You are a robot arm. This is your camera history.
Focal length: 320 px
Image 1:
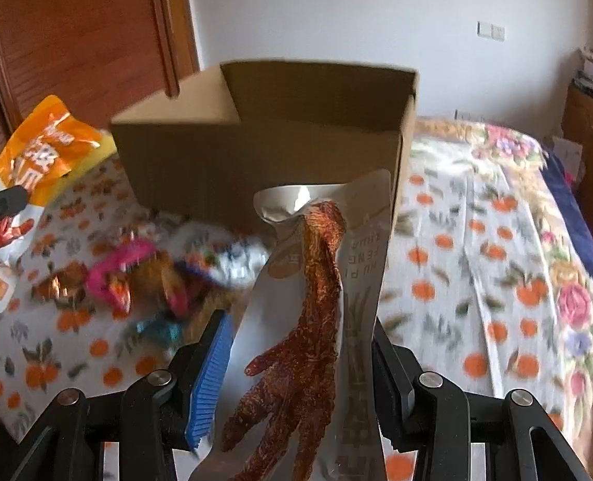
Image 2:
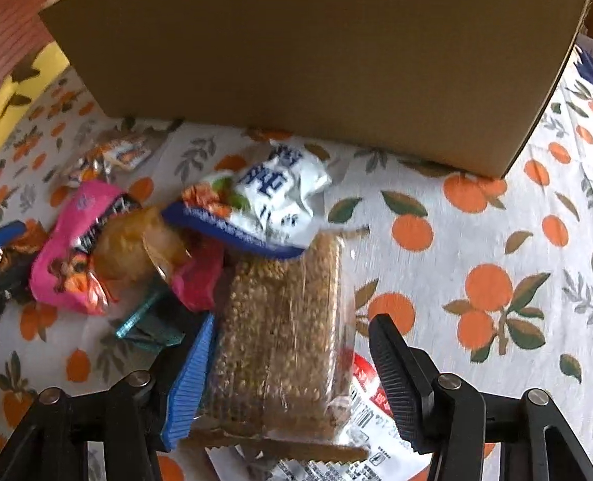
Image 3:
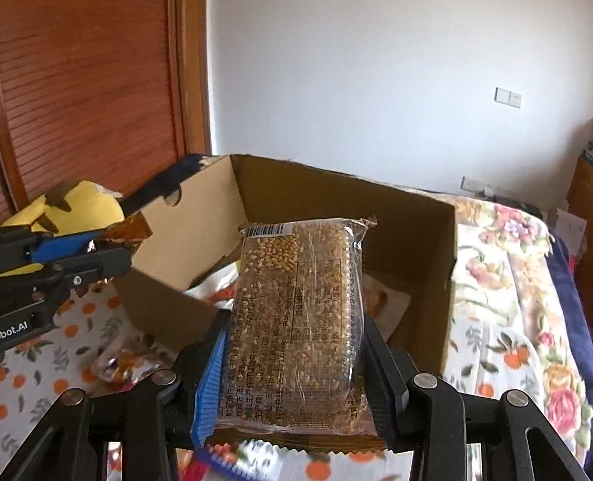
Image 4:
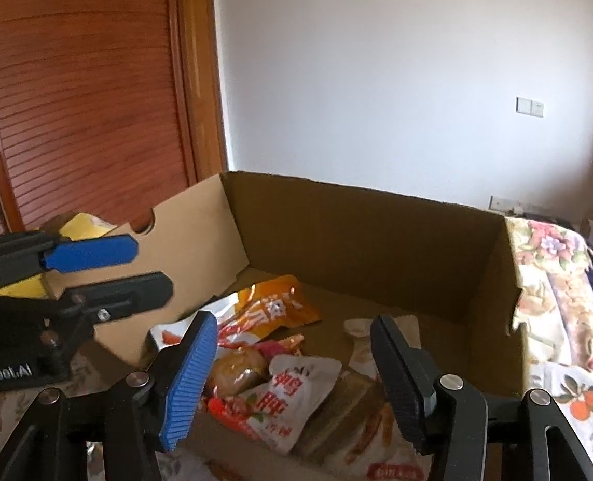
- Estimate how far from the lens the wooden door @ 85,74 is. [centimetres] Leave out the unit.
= 64.2
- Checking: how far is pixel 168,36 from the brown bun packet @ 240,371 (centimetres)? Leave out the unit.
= 110.3
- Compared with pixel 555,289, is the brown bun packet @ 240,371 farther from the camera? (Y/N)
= N
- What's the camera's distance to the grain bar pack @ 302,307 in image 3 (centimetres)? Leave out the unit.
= 10.6
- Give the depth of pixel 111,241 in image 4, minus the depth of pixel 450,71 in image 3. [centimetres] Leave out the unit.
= -130.6
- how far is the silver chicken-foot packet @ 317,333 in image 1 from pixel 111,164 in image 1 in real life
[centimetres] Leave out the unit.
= 52.8
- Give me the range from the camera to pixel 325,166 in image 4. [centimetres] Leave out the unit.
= 200.7
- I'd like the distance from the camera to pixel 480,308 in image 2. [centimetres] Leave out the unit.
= 12.9
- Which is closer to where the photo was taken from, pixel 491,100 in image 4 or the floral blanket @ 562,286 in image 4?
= floral blanket @ 562,286 in image 4
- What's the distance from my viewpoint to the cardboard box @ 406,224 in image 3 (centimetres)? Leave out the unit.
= 36.4
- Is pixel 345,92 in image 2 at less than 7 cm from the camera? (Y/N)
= N
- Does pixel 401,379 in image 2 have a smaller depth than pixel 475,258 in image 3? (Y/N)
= Y
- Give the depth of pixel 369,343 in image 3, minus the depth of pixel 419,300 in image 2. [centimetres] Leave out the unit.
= -4.0
